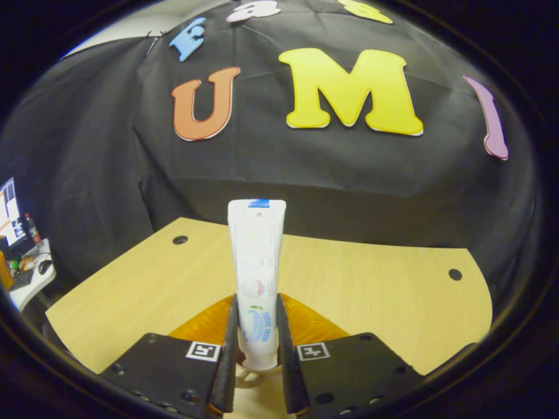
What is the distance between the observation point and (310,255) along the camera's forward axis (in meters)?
0.46

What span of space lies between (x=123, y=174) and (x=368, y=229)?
3.042ft

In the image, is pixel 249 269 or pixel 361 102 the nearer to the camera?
pixel 249 269

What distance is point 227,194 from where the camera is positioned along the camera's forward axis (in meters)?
0.57

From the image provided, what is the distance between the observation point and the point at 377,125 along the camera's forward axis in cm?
36.2

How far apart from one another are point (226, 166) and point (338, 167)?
32.3cm

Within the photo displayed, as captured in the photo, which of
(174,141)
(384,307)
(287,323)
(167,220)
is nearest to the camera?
(287,323)

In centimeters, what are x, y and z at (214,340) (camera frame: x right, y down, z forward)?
(-3.1, 7.6, 6.9)

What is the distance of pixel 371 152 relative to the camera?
39.6 cm

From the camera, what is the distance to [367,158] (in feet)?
1.33

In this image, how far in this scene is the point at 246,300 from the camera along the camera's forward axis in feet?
0.36

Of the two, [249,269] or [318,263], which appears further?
[318,263]

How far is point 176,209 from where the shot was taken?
683mm

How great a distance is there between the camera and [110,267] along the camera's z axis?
13.76 inches

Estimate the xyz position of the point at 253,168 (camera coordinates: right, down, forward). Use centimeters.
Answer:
(-7.2, -13.2, 51.5)

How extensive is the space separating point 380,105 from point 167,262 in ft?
2.33

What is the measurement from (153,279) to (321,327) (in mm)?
432

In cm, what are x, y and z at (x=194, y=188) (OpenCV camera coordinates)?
(-29.7, -8.5, 60.8)

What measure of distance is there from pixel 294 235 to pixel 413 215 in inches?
13.89

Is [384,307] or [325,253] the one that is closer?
[384,307]

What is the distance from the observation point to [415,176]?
36.6 centimetres

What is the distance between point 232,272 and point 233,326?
33.5cm

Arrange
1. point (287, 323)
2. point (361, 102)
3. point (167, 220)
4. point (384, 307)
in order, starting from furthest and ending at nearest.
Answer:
point (167, 220), point (361, 102), point (384, 307), point (287, 323)
